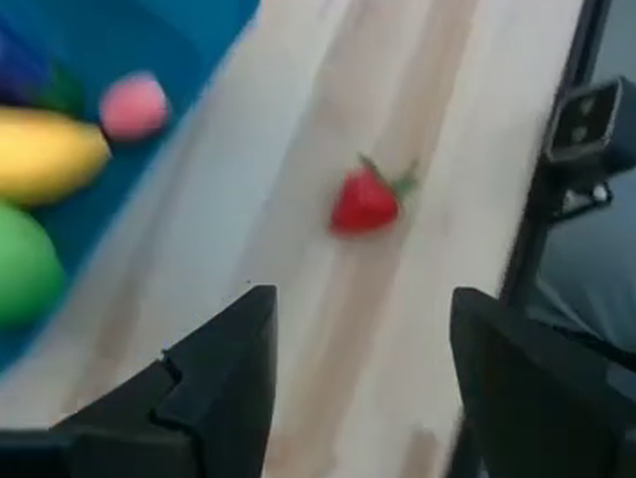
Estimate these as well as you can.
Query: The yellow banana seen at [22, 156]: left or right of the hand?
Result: Left.
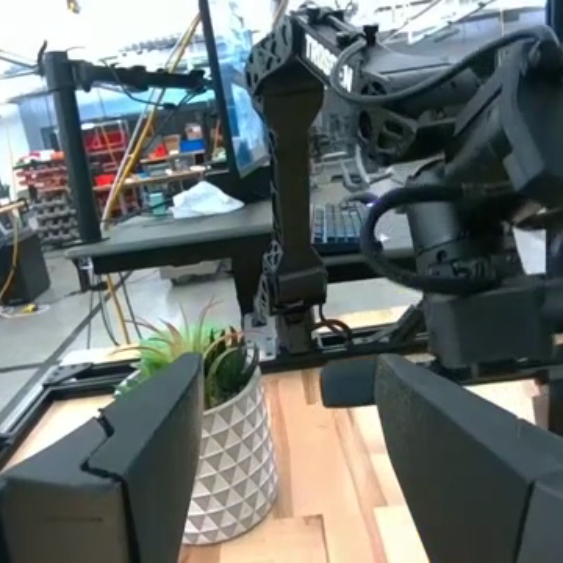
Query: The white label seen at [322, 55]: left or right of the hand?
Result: Right.
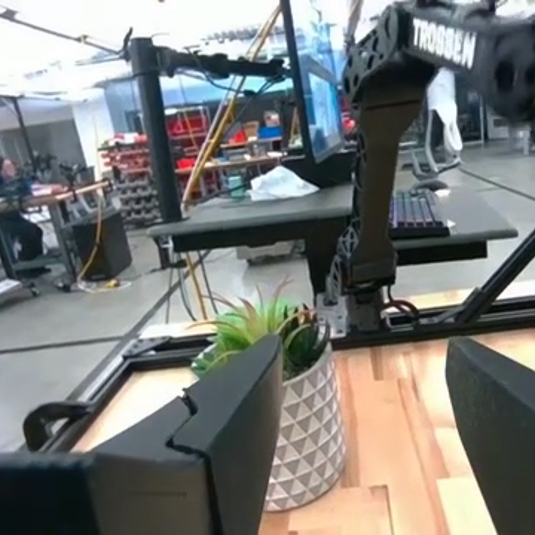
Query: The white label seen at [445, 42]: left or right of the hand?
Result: Right.
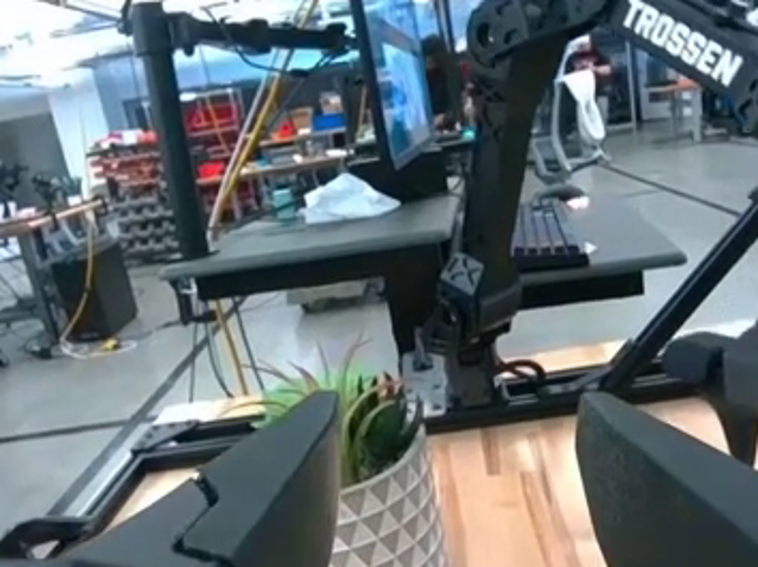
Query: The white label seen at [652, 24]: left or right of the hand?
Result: Right.
